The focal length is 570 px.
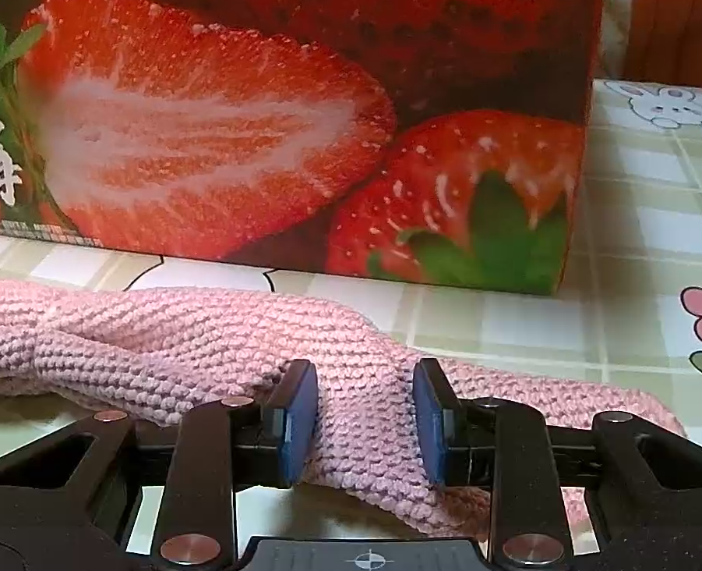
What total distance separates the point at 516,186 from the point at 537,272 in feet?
0.119

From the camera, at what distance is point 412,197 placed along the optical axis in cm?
19.1

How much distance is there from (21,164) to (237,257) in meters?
0.110

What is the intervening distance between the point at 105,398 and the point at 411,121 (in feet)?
0.393

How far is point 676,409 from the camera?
0.525 ft

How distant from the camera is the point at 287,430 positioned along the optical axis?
95mm

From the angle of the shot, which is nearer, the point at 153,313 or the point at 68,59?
the point at 153,313

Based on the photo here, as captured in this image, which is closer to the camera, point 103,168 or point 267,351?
point 267,351

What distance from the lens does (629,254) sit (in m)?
0.220

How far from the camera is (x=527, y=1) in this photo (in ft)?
0.458

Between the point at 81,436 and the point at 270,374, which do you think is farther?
the point at 270,374

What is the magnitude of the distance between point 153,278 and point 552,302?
0.158 metres

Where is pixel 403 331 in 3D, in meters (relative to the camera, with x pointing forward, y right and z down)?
(0.199, 0.018, 0.016)

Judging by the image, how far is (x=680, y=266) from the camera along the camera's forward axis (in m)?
0.211

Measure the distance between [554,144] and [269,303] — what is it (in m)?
0.097

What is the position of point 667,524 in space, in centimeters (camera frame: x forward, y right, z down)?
(5.8, 3.7, 2.9)

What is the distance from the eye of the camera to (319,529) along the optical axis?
0.440 ft

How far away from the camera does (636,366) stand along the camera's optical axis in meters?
0.176

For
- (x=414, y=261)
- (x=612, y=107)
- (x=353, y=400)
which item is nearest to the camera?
(x=353, y=400)

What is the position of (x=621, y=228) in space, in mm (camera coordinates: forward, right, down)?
(234, 118, -24)

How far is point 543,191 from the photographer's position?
0.177 meters

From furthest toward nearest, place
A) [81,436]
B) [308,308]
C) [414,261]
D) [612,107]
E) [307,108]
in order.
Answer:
[612,107]
[414,261]
[307,108]
[308,308]
[81,436]

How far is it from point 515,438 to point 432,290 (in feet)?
0.434
